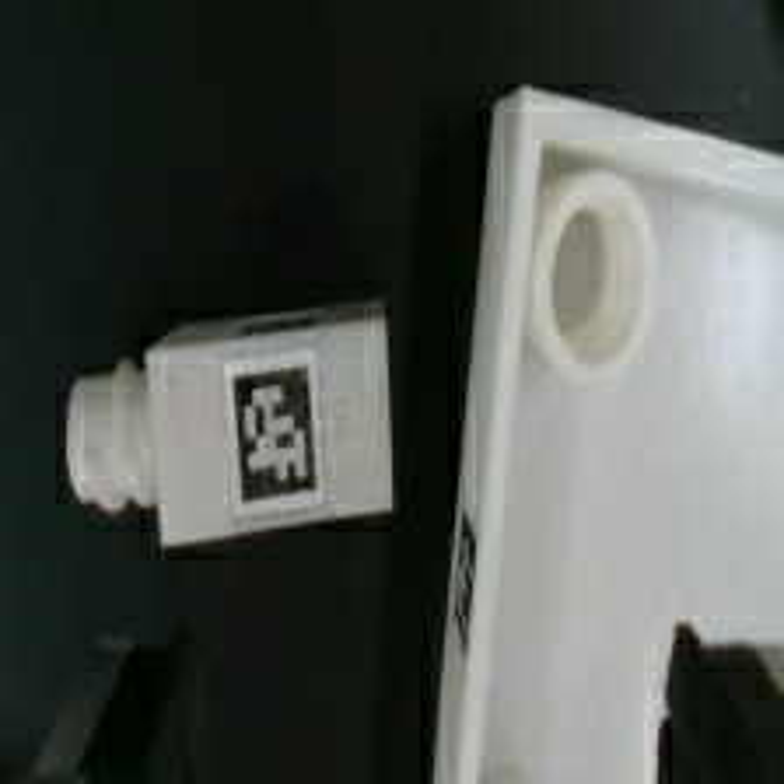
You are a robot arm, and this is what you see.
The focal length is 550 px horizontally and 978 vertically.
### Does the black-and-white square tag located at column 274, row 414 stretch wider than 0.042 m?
no

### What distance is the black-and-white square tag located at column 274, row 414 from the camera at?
0.147 m

